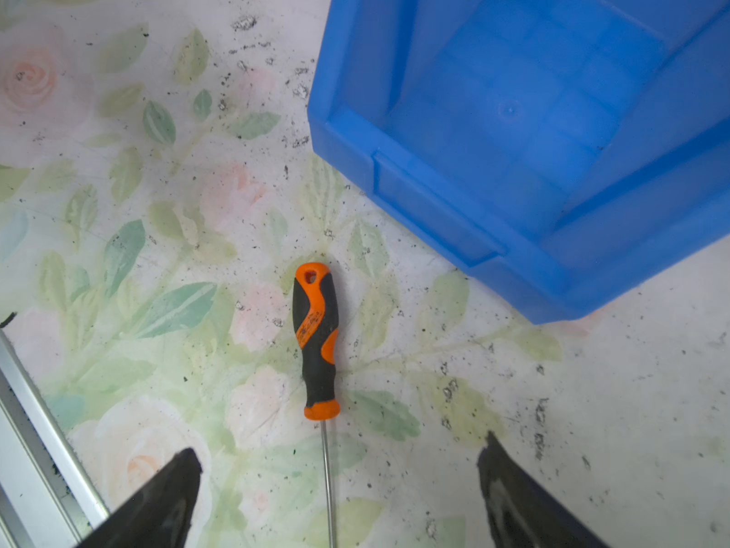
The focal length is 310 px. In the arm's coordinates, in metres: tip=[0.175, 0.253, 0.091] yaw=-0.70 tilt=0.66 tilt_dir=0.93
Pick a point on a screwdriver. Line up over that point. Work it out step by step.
Screwdriver: at (316, 313)
Going straight down, the gripper lands at: (344, 409)
Gap right in the image ≈ -0.014 m
Gap up in the image ≈ 0.049 m
Image right, in the arm's axes = (cos(yaw), sin(yaw)) = (cos(-0.70), sin(-0.70)) = (0.765, -0.644)
Image up, in the arm's axes = (-sin(yaw), cos(yaw)) = (0.644, 0.765)
Move = gap right · image right + gap up · image up = -0.014 · (0.765, -0.644) + 0.049 · (0.644, 0.765) = (0.021, 0.047) m
Goal = tip + move = (0.175, 0.253) + (0.021, 0.047) = (0.196, 0.300) m
Length of the move = √(0.021² + 0.047²) = 0.051 m
Lined up already (within 0.02 m)? 0.051 ≥ 0.02, so no
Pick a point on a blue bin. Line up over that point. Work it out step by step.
Blue bin: at (565, 135)
Going straight down, the gripper lands at: (344, 409)
Gap right in the image ≈ 0.147 m
Gap up in the image ≈ 0.161 m
Image right, in the arm's axes = (cos(yaw), sin(yaw)) = (cos(-0.70), sin(-0.70)) = (0.765, -0.644)
Image up, in the arm's axes = (-sin(yaw), cos(yaw)) = (0.644, 0.765)
Move = gap right · image right + gap up · image up = 0.147 · (0.765, -0.644) + 0.161 · (0.644, 0.765) = (0.216, 0.028) m
Goal = tip + move = (0.175, 0.253) + (0.216, 0.028) = (0.391, 0.281) m
Length of the move = √(0.216² + 0.028²) = 0.218 m
Lined up already (within 0.02 m)? 0.218 ≥ 0.02, so no
